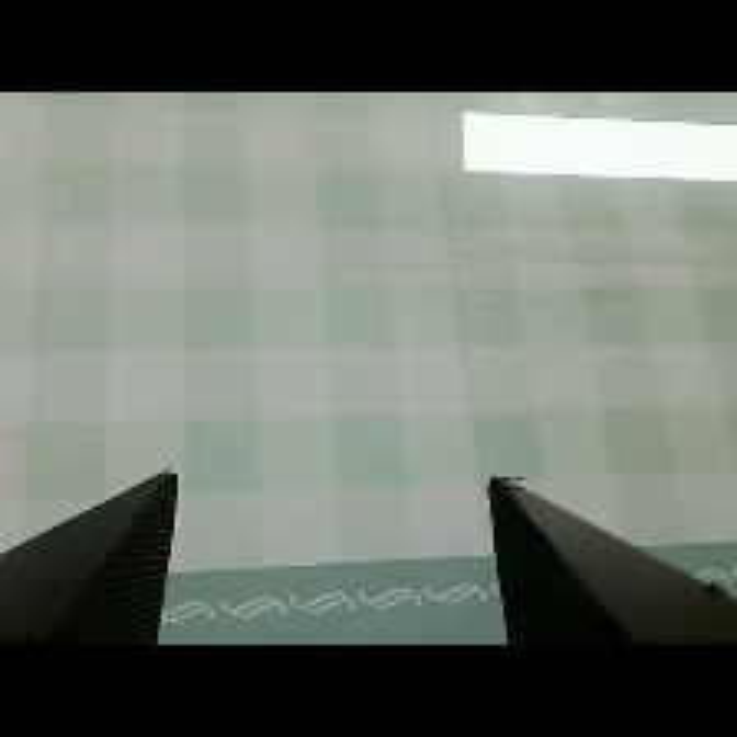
[INFO] point [218, 222] depth value: 46.1 cm
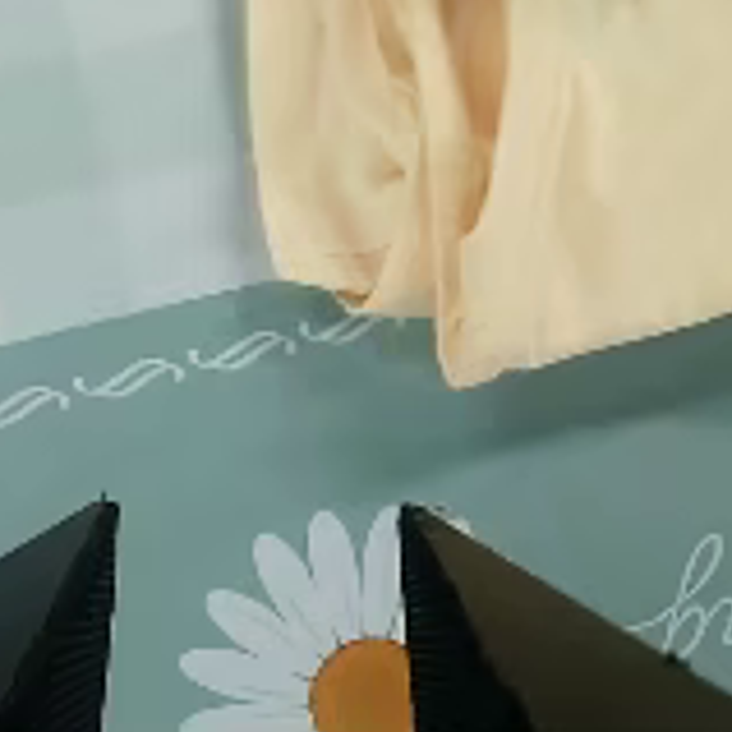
[INFO] point [402, 103] depth value: 34.3 cm
